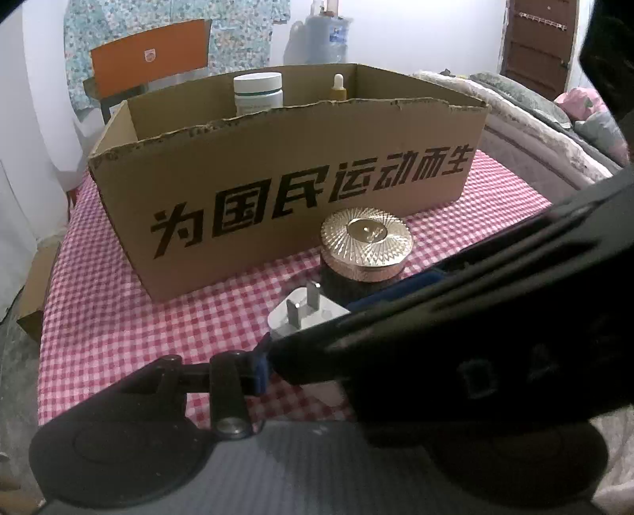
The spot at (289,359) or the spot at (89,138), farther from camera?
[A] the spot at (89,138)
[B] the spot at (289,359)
A
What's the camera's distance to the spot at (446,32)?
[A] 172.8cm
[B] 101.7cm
A
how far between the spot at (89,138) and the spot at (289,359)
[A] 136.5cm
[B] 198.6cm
B
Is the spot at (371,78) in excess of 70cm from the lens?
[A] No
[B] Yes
A
